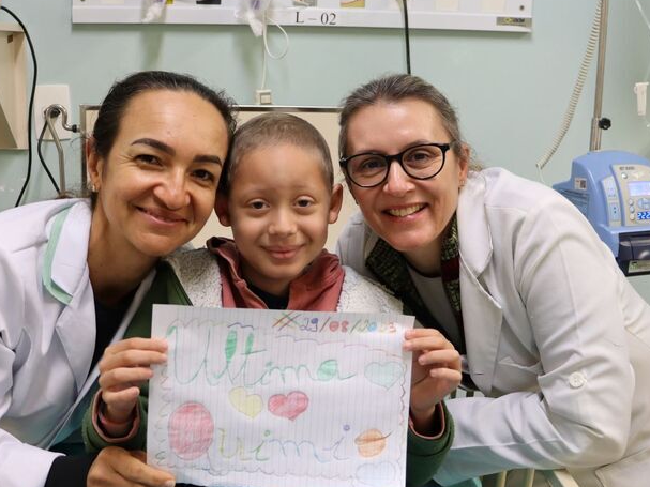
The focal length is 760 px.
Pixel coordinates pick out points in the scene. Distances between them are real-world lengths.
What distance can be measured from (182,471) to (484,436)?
494 mm

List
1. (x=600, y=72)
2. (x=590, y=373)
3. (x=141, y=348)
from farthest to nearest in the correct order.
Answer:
1. (x=600, y=72)
2. (x=590, y=373)
3. (x=141, y=348)

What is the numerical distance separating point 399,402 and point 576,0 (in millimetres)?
1392

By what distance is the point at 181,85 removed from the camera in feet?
3.78

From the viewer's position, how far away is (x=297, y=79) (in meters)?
1.95

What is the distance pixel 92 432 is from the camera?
1.04 metres

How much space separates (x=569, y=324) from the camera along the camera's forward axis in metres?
1.21

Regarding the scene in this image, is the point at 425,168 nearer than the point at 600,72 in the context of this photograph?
Yes

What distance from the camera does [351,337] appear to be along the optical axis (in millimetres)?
1003

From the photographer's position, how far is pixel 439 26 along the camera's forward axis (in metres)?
1.94

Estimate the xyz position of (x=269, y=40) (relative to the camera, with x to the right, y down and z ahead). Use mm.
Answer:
(-141, -512, 1914)

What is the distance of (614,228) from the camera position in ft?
5.35

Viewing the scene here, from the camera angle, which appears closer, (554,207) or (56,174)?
(554,207)

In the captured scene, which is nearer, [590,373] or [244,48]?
[590,373]

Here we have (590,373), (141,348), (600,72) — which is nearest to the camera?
(141,348)

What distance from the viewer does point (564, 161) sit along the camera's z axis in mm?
2063

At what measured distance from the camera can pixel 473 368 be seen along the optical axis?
1332mm

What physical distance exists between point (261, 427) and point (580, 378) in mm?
513

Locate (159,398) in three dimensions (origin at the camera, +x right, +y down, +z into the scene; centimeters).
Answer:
(-22, 20, 97)

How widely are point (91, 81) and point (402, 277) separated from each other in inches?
39.5

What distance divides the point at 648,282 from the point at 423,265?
1.06 m

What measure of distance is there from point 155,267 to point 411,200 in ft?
1.41

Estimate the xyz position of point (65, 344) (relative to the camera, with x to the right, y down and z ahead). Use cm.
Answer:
(-40, 15, 114)
